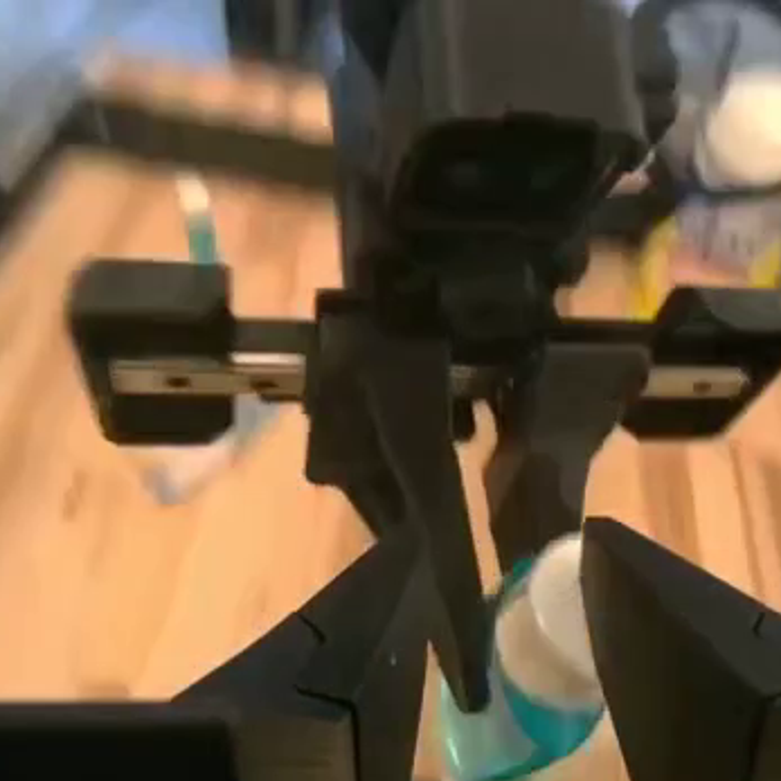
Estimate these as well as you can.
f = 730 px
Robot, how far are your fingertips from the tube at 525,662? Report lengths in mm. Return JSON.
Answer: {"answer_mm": 20}
